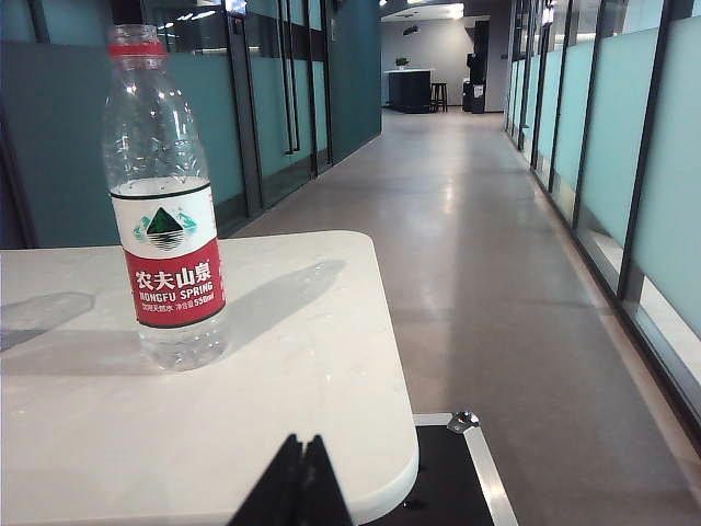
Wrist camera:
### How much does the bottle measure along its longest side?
0.225 meters

